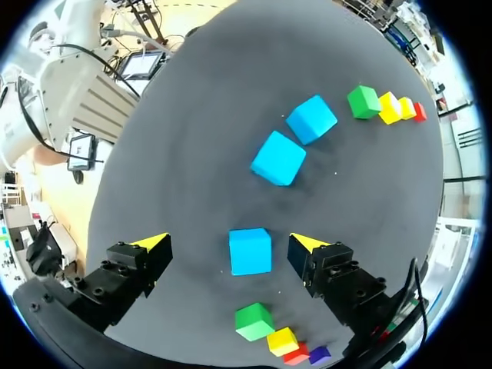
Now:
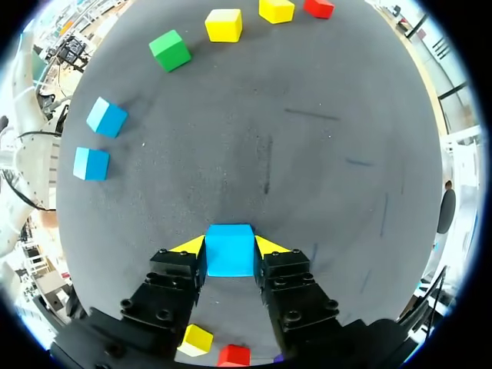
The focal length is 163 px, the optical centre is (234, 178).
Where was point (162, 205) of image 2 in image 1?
[334, 229]
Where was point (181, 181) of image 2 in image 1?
[351, 215]
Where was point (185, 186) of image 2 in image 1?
[352, 219]
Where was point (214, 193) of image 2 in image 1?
[362, 228]
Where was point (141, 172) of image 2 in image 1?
[327, 196]
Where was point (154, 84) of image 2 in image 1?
[345, 120]
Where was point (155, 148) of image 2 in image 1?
[343, 182]
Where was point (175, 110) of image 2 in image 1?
[359, 159]
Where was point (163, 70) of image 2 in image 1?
[350, 111]
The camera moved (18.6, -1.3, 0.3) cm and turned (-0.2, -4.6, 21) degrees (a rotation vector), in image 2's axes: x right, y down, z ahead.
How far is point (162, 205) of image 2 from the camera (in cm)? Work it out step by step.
In image 1: (334, 229)
Lens distortion: too large to triangulate
Estimated depth ≈ 12.7 cm
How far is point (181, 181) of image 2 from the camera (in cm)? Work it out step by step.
In image 1: (351, 215)
Lens distortion: too large to triangulate
Estimated depth ≈ 12.6 cm
